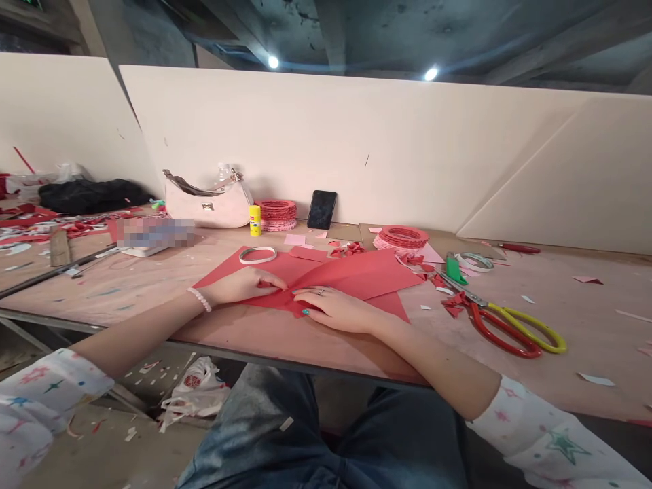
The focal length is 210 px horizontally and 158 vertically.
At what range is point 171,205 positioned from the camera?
56.5 centimetres

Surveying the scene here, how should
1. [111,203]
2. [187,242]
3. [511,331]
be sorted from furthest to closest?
[111,203] > [187,242] > [511,331]

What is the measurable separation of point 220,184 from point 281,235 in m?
0.275

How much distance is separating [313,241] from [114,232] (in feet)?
1.768

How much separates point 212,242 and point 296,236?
0.228 metres

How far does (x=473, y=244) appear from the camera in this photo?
0.728m

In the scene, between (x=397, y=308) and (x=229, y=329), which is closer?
(x=229, y=329)

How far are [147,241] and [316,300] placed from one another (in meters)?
0.453

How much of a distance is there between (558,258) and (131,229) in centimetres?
129.3

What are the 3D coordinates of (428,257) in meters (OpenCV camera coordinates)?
(0.272, 0.045, 0.595)

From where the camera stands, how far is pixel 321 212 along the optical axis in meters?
0.696

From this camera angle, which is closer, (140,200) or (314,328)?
(314,328)

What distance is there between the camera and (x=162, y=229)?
508 mm

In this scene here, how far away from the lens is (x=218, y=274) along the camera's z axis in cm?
41.2

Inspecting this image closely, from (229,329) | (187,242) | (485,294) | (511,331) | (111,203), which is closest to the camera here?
(229,329)

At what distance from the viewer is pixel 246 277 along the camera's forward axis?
0.325m

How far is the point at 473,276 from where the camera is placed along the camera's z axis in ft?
1.781

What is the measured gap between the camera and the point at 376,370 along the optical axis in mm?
275

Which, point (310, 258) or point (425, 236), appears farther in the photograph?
point (425, 236)

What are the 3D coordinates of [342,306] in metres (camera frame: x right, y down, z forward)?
(0.024, 0.124, 0.323)

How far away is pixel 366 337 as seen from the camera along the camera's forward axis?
31.4 cm

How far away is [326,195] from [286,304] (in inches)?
18.99

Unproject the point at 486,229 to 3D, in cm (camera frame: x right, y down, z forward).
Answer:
(53.7, -7.0, 76.0)
